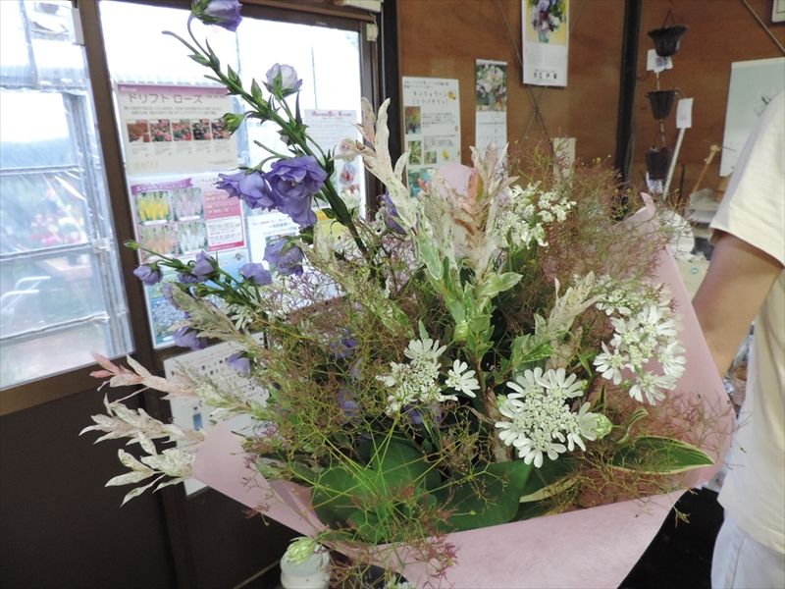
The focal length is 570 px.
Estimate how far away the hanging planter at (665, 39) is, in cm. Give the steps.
Opposite edges: (647, 33), (685, 33)
Physical size: about 15.9 cm
Size in the image = 685 - 647 = 38 px
Distance = focal length * physical size / size in the image = 570 * 15.9 / 38 = 238.5 cm
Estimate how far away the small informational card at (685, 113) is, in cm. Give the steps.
Opposite edges: (685, 98), (683, 129)
Physical size: about 13.9 cm
Size in the image = sqrt((685 - 683)^2 + (129 - 98)^2) = 31 px
Distance = focal length * physical size / size in the image = 570 * 13.9 / 31 = 255.6 cm
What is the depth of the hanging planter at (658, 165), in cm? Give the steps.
Opposite edges: (658, 148), (658, 180)
Physical size: about 13.9 cm
Size in the image = 180 - 148 = 32 px
Distance = focal length * physical size / size in the image = 570 * 13.9 / 32 = 247.6 cm
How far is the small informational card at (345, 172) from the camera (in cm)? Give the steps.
Opposite edges: (341, 109), (350, 208)
Physical size: about 34.7 cm
Size in the image = sqrt((350 - 341)^2 + (208 - 109)^2) = 99 px
Distance = focal length * physical size / size in the image = 570 * 34.7 / 99 = 199.8 cm
